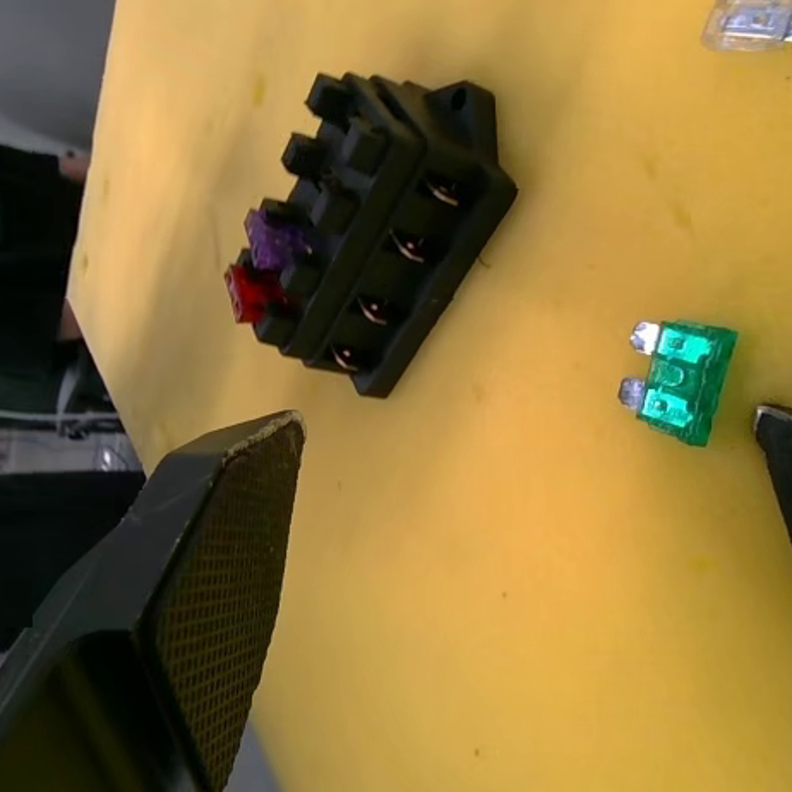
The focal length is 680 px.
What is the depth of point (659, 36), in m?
0.117
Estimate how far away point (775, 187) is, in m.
0.100
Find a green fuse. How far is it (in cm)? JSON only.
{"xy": [681, 383], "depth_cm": 10.2}
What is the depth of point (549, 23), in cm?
13.8
